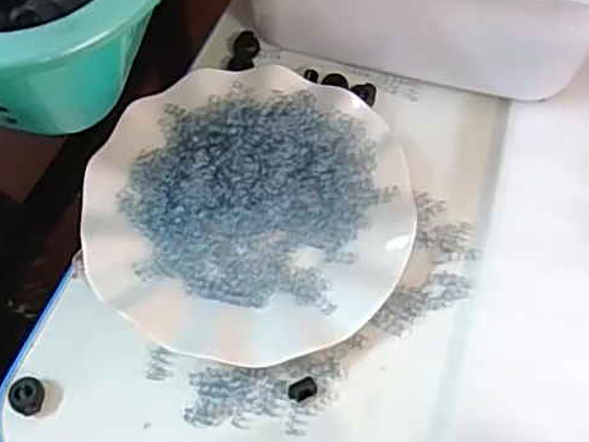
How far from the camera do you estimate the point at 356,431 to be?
0.362 m

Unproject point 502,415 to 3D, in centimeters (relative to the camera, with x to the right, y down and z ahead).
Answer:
(10.3, 9.6, 36.7)

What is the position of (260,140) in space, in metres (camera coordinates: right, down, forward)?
(-0.020, -0.047, 0.401)

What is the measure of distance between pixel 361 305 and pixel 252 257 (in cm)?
6.6

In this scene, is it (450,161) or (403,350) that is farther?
(450,161)

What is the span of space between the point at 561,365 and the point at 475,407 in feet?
0.167

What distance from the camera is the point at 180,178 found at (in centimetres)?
39.1

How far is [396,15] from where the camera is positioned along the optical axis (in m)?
0.397

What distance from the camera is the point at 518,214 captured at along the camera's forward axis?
0.417m

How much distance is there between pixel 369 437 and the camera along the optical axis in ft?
1.183

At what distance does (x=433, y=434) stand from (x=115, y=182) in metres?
0.217

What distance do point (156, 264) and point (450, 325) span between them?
0.163 meters

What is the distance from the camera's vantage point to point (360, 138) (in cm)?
41.4

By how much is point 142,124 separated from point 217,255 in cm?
9.5

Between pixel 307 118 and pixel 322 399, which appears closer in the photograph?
pixel 322 399

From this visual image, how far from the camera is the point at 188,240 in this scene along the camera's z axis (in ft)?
1.276

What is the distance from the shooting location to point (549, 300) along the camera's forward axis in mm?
396

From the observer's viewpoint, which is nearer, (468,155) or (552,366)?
(552,366)

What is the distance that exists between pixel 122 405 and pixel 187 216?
106 mm

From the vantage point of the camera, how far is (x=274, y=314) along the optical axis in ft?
1.229

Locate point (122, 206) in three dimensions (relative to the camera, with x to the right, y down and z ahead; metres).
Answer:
(-0.100, -0.008, 0.393)
